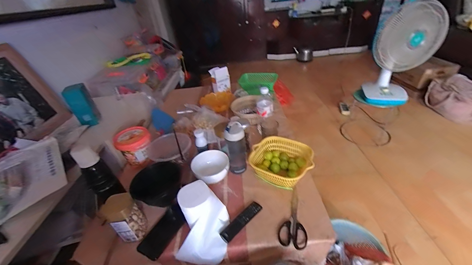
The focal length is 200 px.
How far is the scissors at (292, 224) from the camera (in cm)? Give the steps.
Edges: (292, 189), (305, 247)
Physical size across the line of sight ≈ 17.8 cm
Size in the image = sqrt((305 - 292)^2 + (247 - 189)^2) = 59 px
Distance = focal length * physical size / size in the image = 200 * 17.8 / 59 = 60.3 cm
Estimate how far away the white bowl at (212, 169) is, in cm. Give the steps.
Edges: (190, 166), (229, 166)
Physical size across the line of sight ≈ 14.6 cm
Size in the image = 229 - 190 = 39 px
Distance = focal length * physical size / size in the image = 200 * 14.6 / 39 = 74.9 cm
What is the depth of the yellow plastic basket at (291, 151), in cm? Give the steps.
Edges: (248, 162), (314, 162)
Physical size across the line of sight ≈ 23.9 cm
Size in the image = 314 - 248 = 66 px
Distance = focal length * physical size / size in the image = 200 * 23.9 / 66 = 72.4 cm
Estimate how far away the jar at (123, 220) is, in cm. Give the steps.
Edges: (108, 198), (144, 235)
Physical size across the line of sight ≈ 14.7 cm
Size in the image = sqrt((144 - 108)^2 + (235 - 198)^2) = 52 px
Distance = focal length * physical size / size in the image = 200 * 14.7 / 52 = 56.5 cm
